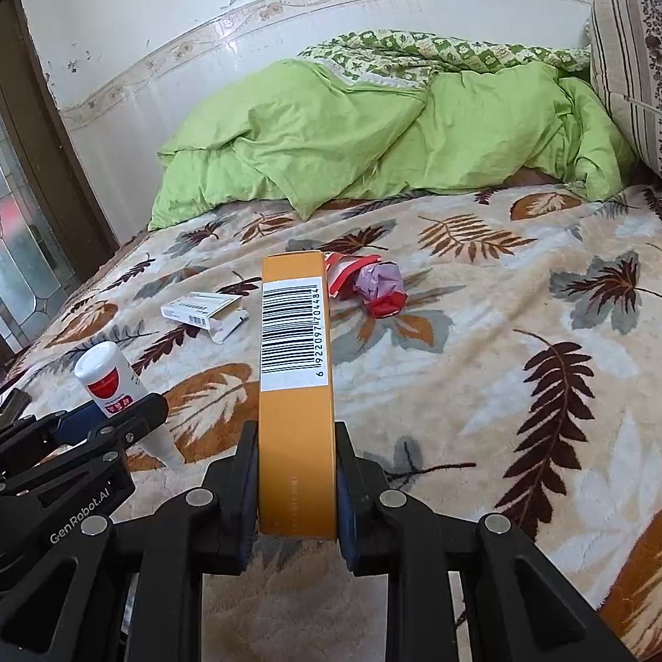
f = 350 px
Does the orange box stretch wider than 0.053 m? Return JSON. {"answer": false}
